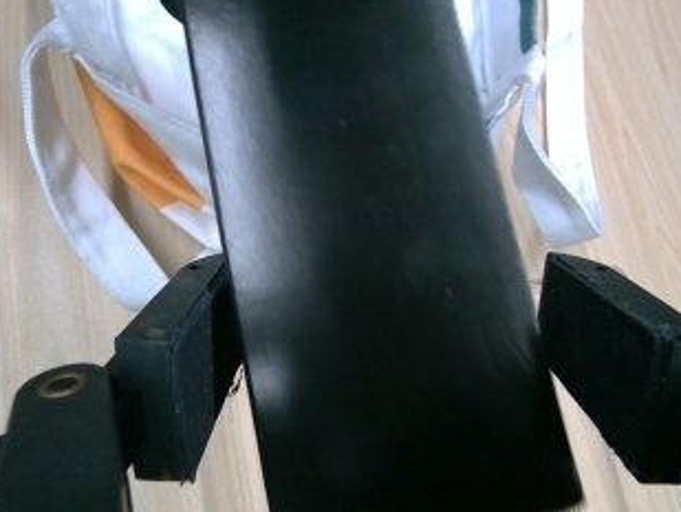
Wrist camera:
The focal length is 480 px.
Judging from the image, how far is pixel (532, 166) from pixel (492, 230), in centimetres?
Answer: Looks like 14.7 cm.
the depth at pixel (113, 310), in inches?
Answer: It's about 9.1 in away.
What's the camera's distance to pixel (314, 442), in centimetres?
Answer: Somewhere near 7.4 cm.
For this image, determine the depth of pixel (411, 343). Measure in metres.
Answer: Looks like 0.077 m.
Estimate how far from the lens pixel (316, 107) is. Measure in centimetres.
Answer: About 8.2 cm from the camera.
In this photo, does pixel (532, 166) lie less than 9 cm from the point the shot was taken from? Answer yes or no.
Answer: no
